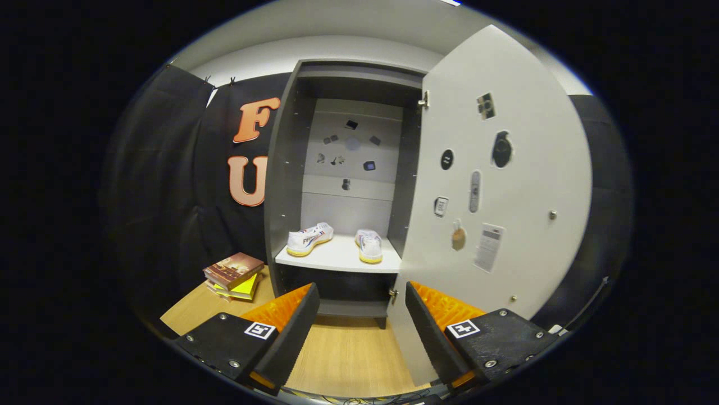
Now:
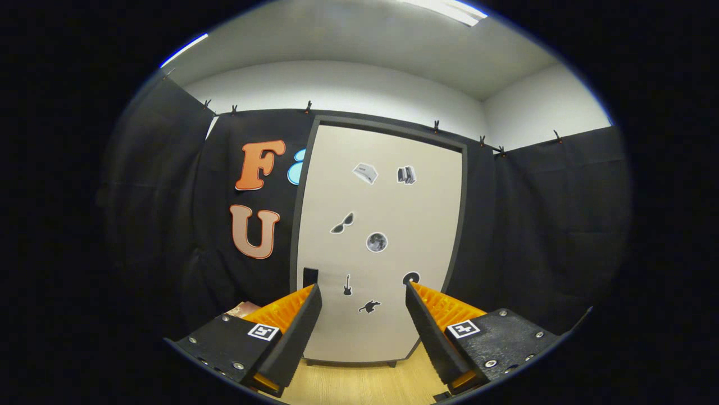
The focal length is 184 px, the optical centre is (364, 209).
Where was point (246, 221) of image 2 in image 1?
[243, 170]
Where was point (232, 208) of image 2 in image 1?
[230, 160]
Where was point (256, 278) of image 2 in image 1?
[249, 224]
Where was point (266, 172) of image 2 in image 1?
[262, 124]
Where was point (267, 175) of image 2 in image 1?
[263, 126]
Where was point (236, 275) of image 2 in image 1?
[231, 226]
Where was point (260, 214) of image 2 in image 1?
[256, 160]
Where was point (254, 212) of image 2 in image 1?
[250, 160]
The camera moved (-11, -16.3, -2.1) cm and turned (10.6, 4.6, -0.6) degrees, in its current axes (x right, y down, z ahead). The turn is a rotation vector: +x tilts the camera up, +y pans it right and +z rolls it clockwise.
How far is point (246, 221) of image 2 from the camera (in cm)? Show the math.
Same point in image 1: (243, 170)
Lens distortion: too large to triangulate
Estimated depth ≈ 78.8 cm
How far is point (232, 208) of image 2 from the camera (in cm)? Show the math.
Same point in image 1: (230, 160)
Lens distortion: too large to triangulate
Estimated depth ≈ 78.0 cm
